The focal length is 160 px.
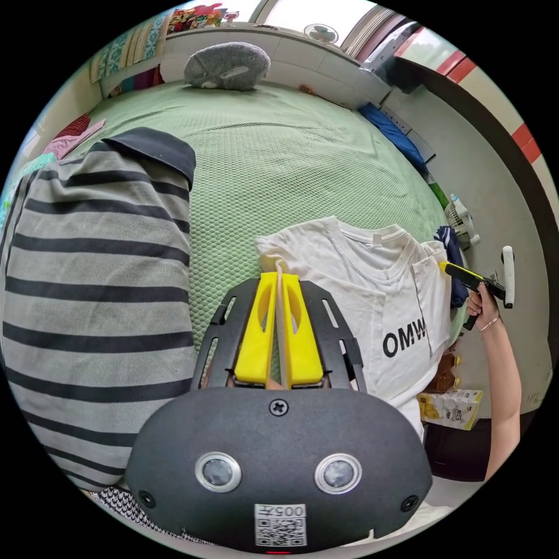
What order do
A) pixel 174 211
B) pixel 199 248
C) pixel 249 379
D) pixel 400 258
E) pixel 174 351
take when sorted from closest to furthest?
pixel 249 379 < pixel 174 351 < pixel 174 211 < pixel 199 248 < pixel 400 258

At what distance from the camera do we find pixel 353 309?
0.907ft

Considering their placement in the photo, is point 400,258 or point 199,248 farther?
point 400,258

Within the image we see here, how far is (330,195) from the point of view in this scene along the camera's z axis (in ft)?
1.116

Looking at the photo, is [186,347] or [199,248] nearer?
[186,347]

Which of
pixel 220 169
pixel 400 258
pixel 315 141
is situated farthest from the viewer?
pixel 315 141

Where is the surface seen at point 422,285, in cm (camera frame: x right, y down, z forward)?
(37.4, 0.9, 34.2)

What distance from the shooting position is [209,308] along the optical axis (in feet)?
0.693

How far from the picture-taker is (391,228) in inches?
12.69

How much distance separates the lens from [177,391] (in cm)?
10.1

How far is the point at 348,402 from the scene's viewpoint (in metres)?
0.047

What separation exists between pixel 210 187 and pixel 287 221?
0.515 feet

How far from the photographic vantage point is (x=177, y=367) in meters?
0.111

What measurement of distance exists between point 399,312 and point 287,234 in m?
0.292

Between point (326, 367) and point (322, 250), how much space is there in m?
0.247

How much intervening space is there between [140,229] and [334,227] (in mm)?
315

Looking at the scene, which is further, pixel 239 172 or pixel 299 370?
pixel 239 172

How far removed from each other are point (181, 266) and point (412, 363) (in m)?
0.482

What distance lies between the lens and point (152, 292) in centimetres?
11.6

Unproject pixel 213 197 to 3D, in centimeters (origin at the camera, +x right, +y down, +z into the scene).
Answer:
(-11.9, -14.6, 24.7)

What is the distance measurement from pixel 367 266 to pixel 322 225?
125 mm

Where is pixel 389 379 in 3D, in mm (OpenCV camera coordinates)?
(223, 204, 262)

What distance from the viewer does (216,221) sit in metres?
0.240
